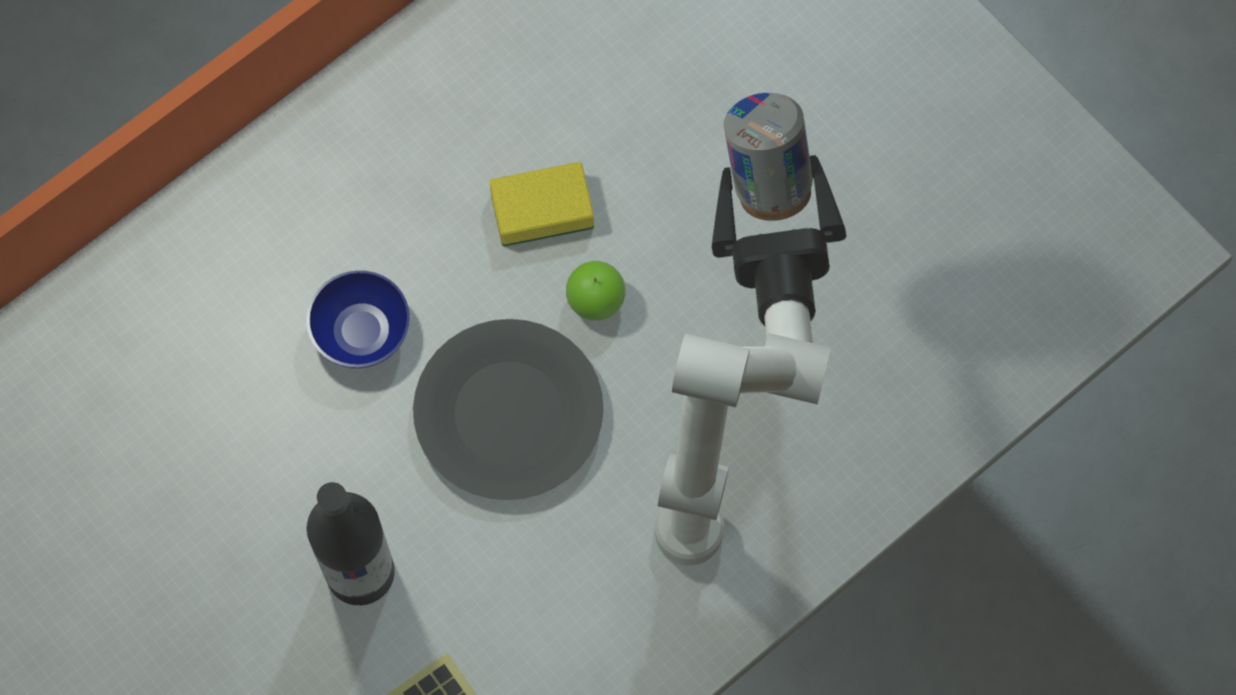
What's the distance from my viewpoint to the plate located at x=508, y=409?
9.6 feet

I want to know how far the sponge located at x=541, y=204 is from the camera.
9.8 feet

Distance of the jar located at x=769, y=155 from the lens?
8.8 feet

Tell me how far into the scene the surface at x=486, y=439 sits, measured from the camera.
9.6 feet

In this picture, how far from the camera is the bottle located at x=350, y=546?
8.8 feet

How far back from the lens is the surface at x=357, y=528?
8.7 feet

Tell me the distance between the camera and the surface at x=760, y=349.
8.3 feet

